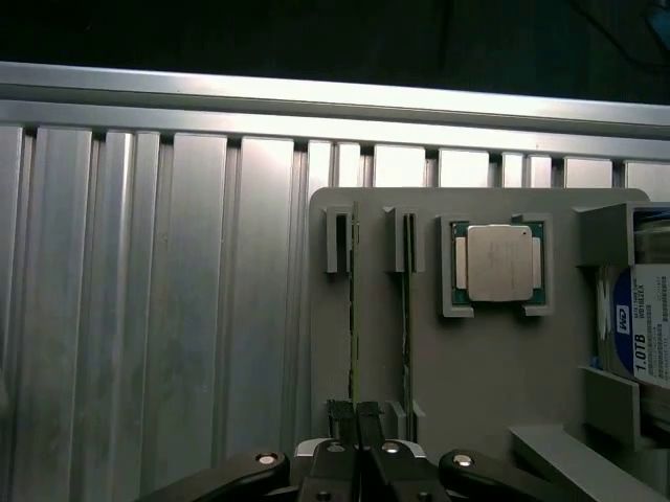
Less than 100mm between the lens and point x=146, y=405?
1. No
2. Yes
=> 1
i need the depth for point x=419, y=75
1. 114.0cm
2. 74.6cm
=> 1
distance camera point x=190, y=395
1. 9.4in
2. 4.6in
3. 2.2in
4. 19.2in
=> 1
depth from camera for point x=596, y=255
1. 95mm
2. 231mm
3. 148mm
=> 2
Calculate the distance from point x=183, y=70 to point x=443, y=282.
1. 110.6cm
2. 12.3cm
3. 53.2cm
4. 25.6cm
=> 1
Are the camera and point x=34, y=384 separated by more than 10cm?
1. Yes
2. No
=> 1
